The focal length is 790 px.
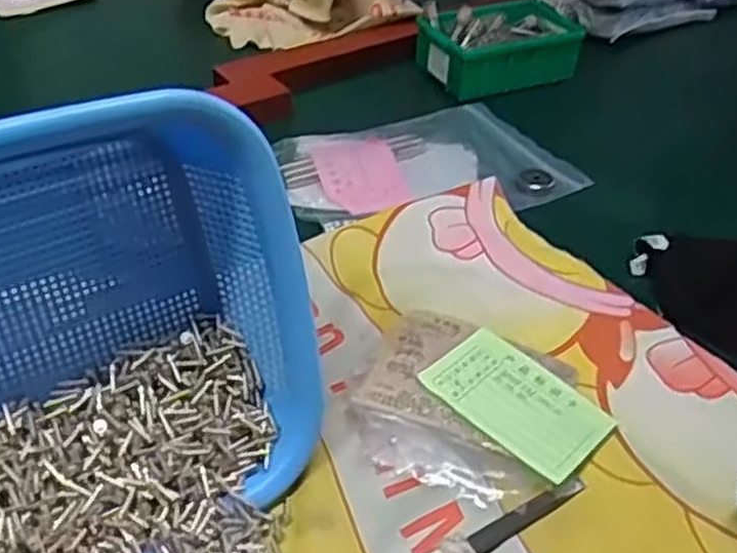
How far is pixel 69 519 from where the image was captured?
35.2 centimetres

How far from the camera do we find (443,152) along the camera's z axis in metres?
0.66

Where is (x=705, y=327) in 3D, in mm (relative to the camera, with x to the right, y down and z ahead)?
(223, 34, 520)

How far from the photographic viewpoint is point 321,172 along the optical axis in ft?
2.04

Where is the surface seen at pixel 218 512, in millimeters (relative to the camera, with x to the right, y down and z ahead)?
(-70, 111, 371)

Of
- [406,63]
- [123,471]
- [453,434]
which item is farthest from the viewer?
[406,63]

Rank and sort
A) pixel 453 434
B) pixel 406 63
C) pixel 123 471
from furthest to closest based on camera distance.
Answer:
pixel 406 63, pixel 453 434, pixel 123 471

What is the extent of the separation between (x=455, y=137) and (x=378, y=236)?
0.554ft

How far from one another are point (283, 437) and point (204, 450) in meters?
0.04

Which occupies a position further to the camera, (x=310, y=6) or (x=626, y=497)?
(x=310, y=6)

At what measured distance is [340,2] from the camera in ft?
2.87

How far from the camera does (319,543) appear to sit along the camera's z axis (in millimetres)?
375

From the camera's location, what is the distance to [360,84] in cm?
73.7

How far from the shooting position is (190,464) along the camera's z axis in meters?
0.38

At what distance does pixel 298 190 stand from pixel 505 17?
0.32m

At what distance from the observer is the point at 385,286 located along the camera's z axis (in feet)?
1.73

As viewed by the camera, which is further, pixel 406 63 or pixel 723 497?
pixel 406 63

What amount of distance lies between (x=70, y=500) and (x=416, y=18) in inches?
22.23

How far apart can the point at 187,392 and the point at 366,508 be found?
0.351 feet

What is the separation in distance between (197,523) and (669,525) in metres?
0.23

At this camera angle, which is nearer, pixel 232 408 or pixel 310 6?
pixel 232 408

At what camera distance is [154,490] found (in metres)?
0.37

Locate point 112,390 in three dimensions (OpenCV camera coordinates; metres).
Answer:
(-0.124, 0.055, 0.383)
